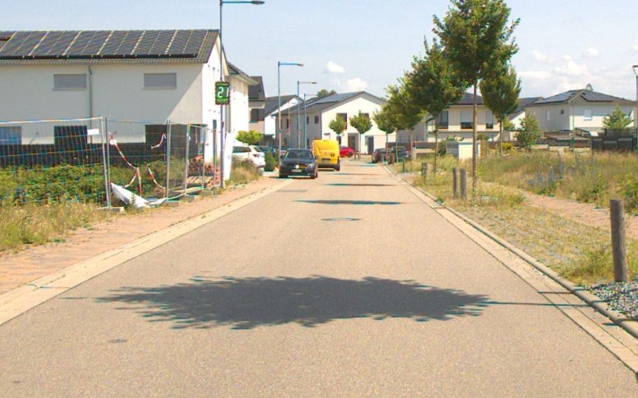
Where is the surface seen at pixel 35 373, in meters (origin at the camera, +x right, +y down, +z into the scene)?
(-1.84, 1.08, 7.57)

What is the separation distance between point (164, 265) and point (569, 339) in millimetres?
6391

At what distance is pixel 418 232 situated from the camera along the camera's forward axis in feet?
64.9

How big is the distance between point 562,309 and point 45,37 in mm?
53925

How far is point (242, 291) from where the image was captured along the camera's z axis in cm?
1153

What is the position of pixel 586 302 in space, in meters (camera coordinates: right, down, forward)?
(2.55, 0.95, 10.64)

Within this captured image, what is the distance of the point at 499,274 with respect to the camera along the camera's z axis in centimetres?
1306

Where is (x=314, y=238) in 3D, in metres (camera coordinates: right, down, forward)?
(-0.07, 0.60, 18.38)

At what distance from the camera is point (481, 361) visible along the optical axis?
7823 mm

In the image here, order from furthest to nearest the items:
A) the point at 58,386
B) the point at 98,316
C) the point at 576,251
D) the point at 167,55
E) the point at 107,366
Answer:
1. the point at 167,55
2. the point at 576,251
3. the point at 98,316
4. the point at 107,366
5. the point at 58,386

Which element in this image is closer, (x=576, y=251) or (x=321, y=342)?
(x=321, y=342)

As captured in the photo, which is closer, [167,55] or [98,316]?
[98,316]

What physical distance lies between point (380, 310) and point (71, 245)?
299 inches

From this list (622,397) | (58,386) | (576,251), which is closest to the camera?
(622,397)

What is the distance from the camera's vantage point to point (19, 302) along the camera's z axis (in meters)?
10.7

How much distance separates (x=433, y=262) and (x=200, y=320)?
5336 mm

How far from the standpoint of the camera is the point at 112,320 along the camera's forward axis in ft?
32.1

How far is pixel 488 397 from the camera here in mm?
6719

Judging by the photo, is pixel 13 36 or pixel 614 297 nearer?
pixel 614 297

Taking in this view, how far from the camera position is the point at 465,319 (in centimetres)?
972

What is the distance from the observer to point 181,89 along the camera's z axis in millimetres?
57446

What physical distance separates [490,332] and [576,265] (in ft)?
13.9

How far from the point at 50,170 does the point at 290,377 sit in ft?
156
